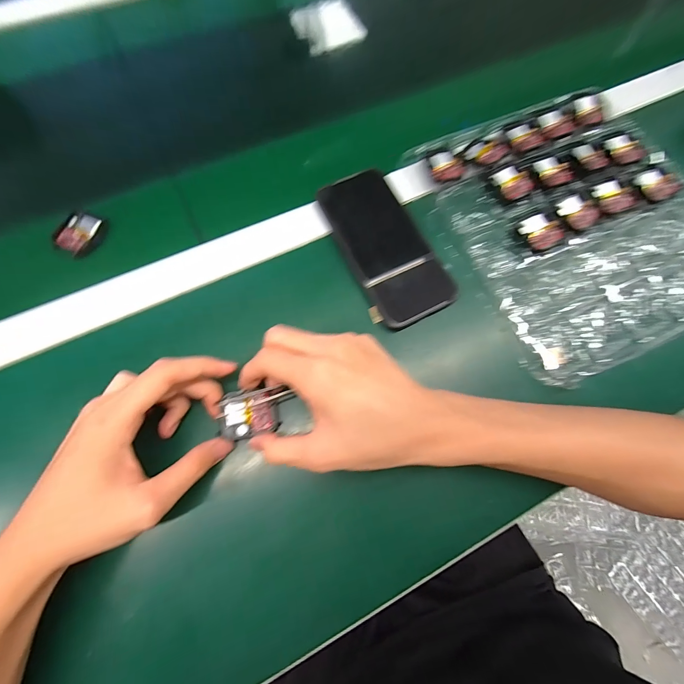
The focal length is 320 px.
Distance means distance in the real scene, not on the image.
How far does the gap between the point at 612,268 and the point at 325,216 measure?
0.295 m

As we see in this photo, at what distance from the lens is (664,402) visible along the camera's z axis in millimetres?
303

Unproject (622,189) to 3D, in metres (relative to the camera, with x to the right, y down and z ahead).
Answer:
(0.296, -0.161, 0.340)

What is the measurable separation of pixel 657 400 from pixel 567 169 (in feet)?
0.810

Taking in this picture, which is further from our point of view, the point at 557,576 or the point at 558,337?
the point at 557,576

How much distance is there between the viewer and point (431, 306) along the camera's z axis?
29.1 centimetres

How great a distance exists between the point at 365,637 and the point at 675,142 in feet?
2.484

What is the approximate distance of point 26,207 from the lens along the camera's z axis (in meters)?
0.909

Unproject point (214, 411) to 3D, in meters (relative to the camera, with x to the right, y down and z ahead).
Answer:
(-0.100, 0.054, 0.254)

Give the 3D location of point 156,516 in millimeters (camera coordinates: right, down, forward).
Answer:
(-117, 110, 204)

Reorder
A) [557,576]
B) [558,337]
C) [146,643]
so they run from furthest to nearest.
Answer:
1. [557,576]
2. [558,337]
3. [146,643]

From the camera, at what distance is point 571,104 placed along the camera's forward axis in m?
0.375

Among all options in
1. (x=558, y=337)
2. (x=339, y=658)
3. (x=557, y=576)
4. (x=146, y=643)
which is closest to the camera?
(x=146, y=643)

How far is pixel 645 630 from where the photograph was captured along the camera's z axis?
814 millimetres

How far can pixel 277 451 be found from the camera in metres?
0.227

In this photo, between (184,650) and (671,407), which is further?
(671,407)

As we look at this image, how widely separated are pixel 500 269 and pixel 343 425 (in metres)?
0.220

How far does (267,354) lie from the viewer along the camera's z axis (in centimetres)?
22.8

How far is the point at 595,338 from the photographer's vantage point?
0.967 ft

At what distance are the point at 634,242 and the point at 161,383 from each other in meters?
0.456

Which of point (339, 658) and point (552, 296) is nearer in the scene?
point (552, 296)

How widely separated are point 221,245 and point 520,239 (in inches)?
11.66

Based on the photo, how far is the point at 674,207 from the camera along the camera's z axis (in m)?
0.349
